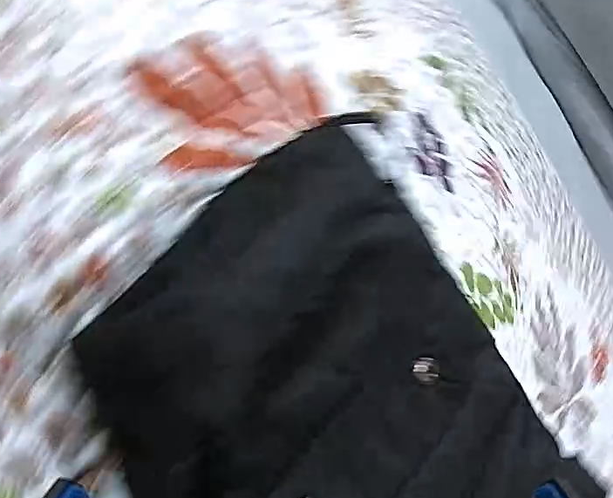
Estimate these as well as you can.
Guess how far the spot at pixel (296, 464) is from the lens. 16 cm
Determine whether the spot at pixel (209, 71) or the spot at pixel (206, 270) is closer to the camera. the spot at pixel (206, 270)
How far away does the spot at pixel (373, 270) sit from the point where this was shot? 21 cm
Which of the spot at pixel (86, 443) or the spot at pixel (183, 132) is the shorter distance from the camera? the spot at pixel (86, 443)
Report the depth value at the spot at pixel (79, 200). 19 cm
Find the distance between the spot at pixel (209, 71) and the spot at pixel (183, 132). 5 cm
